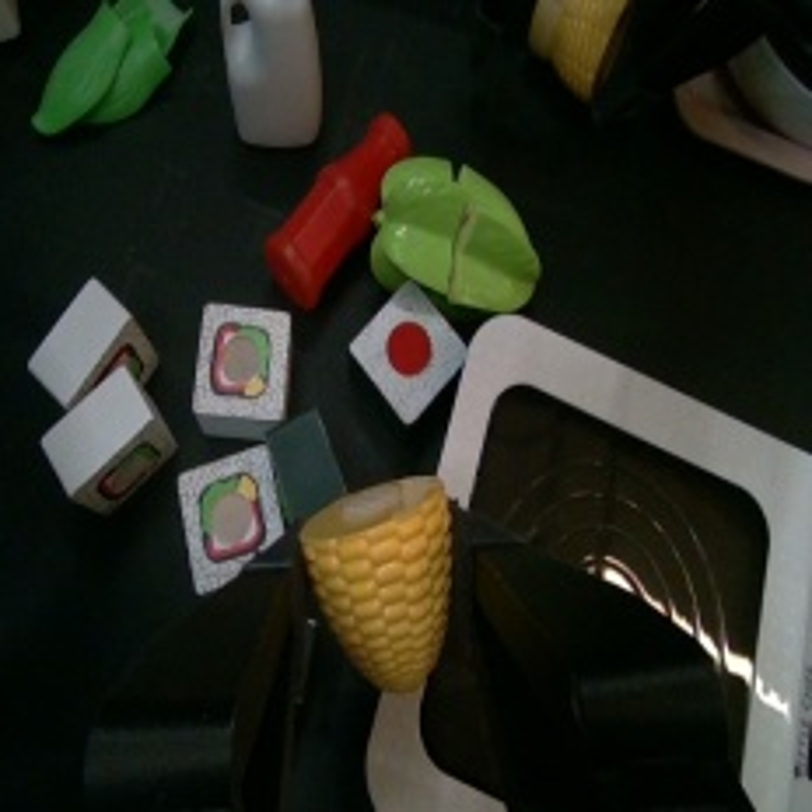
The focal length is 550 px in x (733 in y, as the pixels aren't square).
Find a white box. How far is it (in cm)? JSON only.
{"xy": [96, 337], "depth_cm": 20.6}
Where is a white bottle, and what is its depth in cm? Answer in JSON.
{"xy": [271, 50], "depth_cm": 22.4}
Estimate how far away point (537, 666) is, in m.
0.09
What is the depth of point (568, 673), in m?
0.08
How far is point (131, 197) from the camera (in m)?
0.26
